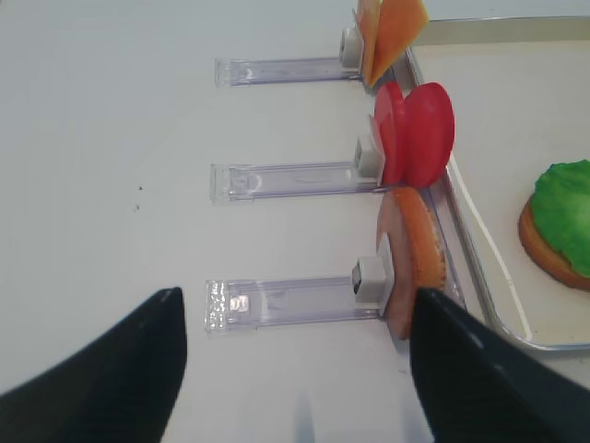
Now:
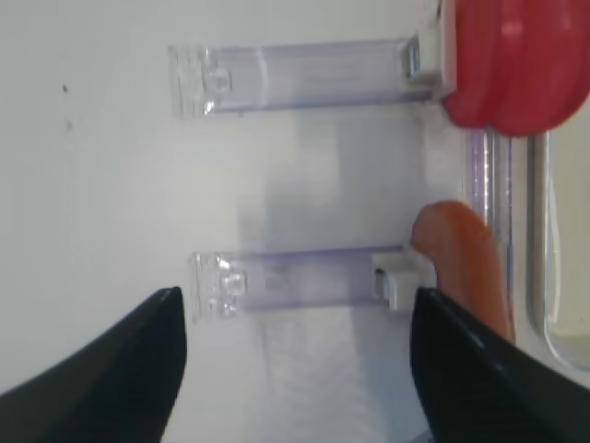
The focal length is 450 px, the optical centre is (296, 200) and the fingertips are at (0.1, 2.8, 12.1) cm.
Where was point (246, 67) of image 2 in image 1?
[258, 176]
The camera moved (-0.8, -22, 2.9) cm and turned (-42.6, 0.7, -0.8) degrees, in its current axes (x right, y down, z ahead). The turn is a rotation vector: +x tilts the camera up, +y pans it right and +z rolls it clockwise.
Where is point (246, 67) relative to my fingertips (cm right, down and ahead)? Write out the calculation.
Match in image 1: (258, 176)
Lens distortion: small
Without the rotation = (258, 176) rotated by (42.6, -0.7, 0.8) degrees = (238, -262)
Disparity in y = -262 - 67 = -329 px
Pixels from centre = -262 - 200 = -462 px
Depth = (focal length × move down - pixels from centre × move ahead) / disparity = (450 × (-22) - (-462) × 2.9) / (-329) = (-9900 - (-1339.8)) / (-329) = -8560.2 / (-329) = 26.0 cm
Right of the camera = (x - centre x) × depth / focal length = (246 - 296) × 26.0 / 450 = -2.9 cm
Down from the camera = (y - centre y) × depth / focal length = (67 - 200) × 26.0 / 450 = -7.7 cm
Offset = (right, down, depth) - fingertips = (-2.9, -7.7, 26.0) - (0.1, 2.8, 12.1) = (-3.0, -10.5, 13.9) cm
If I closed now, would that point be between the fingertips? no
